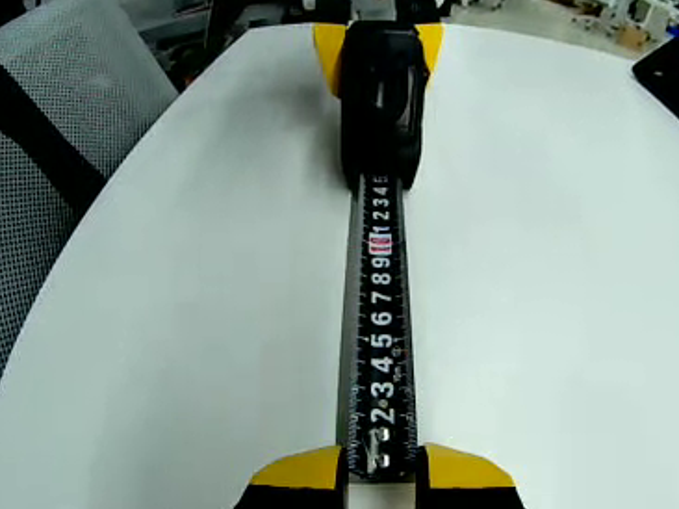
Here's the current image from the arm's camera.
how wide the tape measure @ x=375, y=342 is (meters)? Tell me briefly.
The tape measure @ x=375, y=342: about 0.025 metres.

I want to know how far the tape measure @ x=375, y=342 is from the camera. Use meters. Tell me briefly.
0.146 metres from the camera.

